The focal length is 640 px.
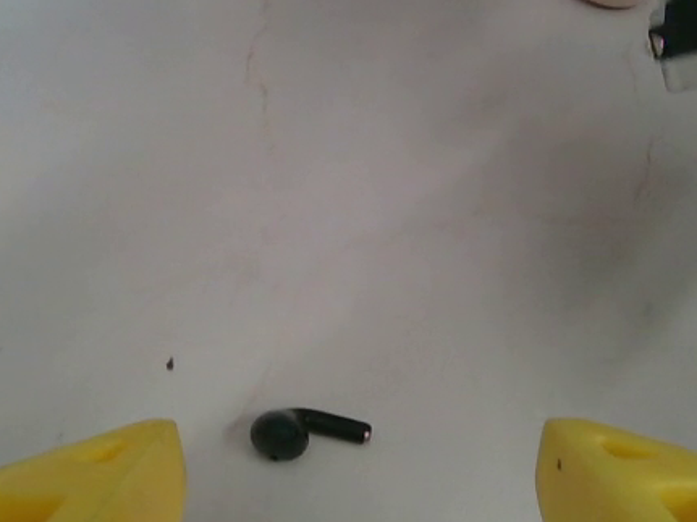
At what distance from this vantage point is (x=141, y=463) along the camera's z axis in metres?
0.079

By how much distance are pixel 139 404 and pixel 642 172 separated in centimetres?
19.9

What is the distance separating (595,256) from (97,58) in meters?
0.206

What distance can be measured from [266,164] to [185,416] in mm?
94

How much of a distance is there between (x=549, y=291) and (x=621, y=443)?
13.8 cm

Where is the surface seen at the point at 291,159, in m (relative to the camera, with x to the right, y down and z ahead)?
(-0.021, -0.038, 0.232)

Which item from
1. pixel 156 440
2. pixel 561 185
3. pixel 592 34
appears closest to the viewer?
pixel 156 440

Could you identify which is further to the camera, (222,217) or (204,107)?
(204,107)

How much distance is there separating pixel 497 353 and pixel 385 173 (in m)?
0.076

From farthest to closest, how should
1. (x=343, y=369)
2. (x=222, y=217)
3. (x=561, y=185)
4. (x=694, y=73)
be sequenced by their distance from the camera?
(x=561, y=185) → (x=222, y=217) → (x=343, y=369) → (x=694, y=73)

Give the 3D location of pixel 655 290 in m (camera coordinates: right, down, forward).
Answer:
(0.105, 0.010, 0.217)

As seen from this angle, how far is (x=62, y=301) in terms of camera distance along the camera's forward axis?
0.195 metres

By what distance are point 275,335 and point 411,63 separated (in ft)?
0.446

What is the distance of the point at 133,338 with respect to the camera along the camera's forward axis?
191mm

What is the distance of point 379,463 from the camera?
179 mm

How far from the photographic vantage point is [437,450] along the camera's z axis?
0.183 meters

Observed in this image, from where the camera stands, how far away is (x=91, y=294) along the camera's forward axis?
0.197 metres

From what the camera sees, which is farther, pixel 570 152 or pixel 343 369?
pixel 570 152

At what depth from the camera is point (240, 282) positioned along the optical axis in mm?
204

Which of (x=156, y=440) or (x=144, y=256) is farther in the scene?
(x=144, y=256)

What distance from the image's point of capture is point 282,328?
0.197m

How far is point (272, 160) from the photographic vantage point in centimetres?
23.1

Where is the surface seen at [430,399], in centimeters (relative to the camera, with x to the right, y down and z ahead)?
(2.4, 4.1, 19.0)
